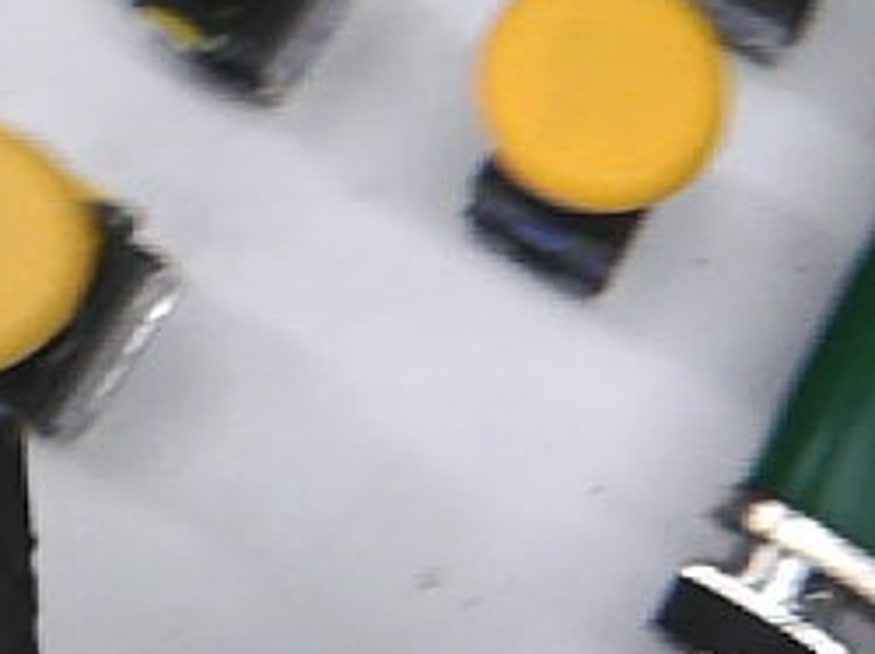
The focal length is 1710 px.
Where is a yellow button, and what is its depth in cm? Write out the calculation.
Location: (603, 64)
Endpoints: (477, 90), (726, 90)
Size in the image = 726 − 477 = 249 px
Actual size ≈ 3.7 cm
Depth = focal length × actual size / size in the image = 1710 × 3.7 / 249 = 25.4 cm
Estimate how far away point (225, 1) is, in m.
0.292
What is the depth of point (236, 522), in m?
0.305
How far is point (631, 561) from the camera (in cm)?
30.9
